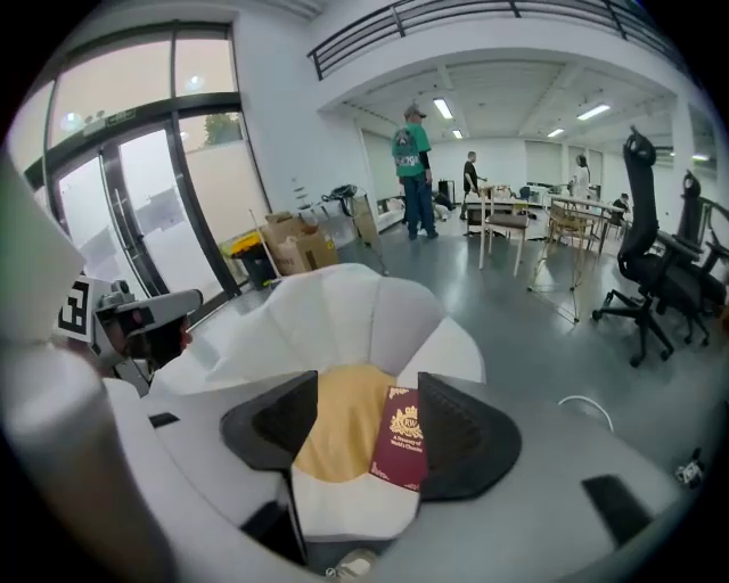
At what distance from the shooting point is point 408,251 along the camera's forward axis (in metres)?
2.12

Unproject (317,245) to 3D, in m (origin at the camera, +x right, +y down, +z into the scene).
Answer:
(-0.547, -0.486, 1.807)

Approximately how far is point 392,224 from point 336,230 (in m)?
2.51

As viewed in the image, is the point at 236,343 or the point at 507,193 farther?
the point at 507,193

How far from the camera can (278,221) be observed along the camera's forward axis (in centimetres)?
186.2

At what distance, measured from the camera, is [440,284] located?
1.32 meters

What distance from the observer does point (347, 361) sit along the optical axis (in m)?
0.63

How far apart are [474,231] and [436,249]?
0.89 m

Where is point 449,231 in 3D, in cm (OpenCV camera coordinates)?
(164.0, -115.9, 314.4)

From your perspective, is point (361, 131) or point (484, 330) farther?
point (361, 131)

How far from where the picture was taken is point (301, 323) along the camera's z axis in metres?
0.63

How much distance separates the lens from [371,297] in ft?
2.08

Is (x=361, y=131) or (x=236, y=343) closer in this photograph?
(x=236, y=343)

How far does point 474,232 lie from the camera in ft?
7.39

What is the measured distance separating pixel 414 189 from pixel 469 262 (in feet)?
4.01

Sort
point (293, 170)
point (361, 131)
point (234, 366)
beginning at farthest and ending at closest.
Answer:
point (361, 131), point (293, 170), point (234, 366)

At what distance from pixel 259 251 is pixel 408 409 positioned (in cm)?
226.0

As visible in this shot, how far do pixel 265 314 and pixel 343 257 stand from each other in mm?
1850

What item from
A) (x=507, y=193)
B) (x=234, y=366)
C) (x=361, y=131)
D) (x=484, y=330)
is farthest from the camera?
(x=361, y=131)

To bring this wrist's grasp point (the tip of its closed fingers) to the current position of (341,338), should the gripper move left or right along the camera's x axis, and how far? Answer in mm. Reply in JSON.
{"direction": "left", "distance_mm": 92}

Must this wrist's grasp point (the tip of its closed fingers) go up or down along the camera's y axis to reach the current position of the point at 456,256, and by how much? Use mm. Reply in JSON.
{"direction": "up", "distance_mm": 406}

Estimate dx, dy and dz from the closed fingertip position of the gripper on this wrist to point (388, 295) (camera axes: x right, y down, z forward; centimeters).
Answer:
(8.6, -3.2, 50.6)

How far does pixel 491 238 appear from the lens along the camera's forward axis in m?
1.54

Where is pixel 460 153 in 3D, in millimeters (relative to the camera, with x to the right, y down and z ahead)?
(3525, -5154, 4980)

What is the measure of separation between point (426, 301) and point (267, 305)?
60.6 centimetres

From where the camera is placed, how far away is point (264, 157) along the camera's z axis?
1.73 m

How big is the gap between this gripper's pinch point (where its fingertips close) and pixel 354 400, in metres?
0.48
